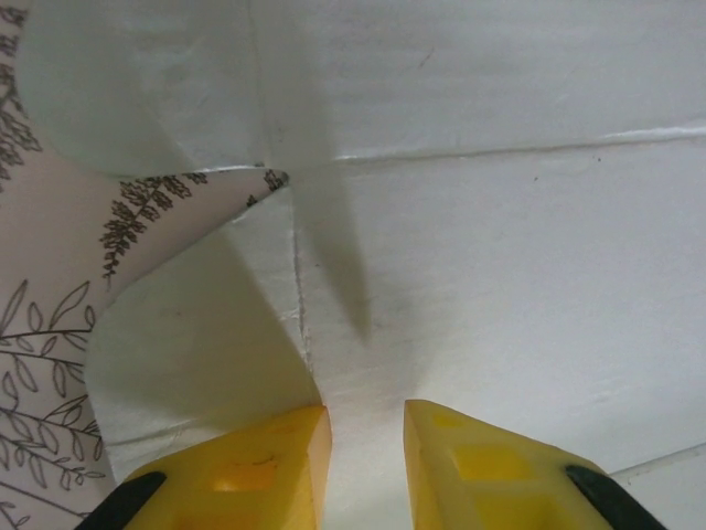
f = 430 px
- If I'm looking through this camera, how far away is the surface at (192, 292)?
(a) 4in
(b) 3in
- (b) 3in
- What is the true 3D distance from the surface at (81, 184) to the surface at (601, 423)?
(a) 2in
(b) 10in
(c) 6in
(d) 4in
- (c) 6in
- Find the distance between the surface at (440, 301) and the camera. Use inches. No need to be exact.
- 4in
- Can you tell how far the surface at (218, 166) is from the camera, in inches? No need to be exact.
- 3in
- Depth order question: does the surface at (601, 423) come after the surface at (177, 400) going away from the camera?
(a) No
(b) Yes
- (b) Yes
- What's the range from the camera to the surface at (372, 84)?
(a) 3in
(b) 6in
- (a) 3in
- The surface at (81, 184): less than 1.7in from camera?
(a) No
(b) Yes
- (a) No
